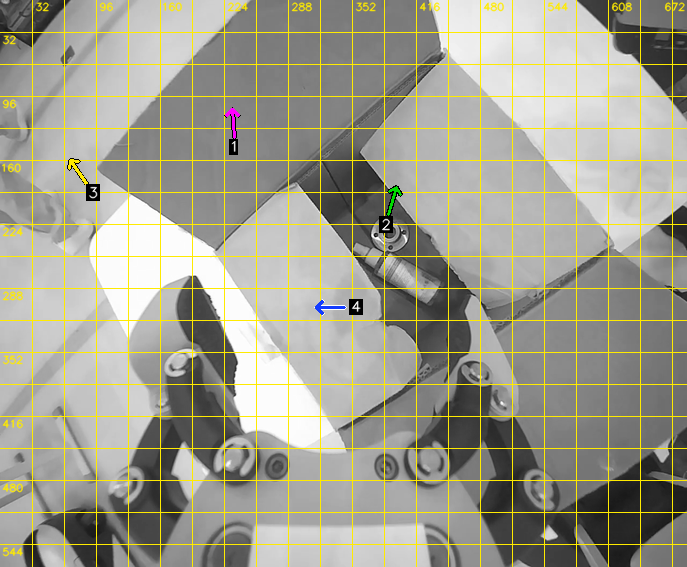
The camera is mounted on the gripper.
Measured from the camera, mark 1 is 20.9 cm away.
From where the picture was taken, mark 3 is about 135.6 cm away.
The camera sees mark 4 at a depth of 26.0 cm.
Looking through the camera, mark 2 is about 27.8 cm away.
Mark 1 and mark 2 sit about 17.3 cm from each other.
